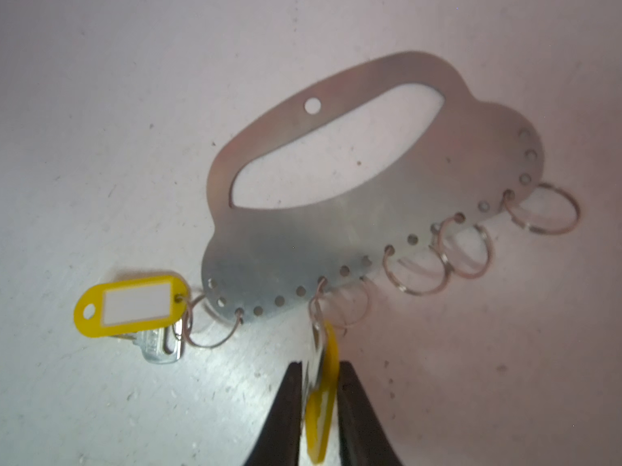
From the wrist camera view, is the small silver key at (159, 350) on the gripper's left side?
yep
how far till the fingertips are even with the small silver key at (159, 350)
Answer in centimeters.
2.7 cm
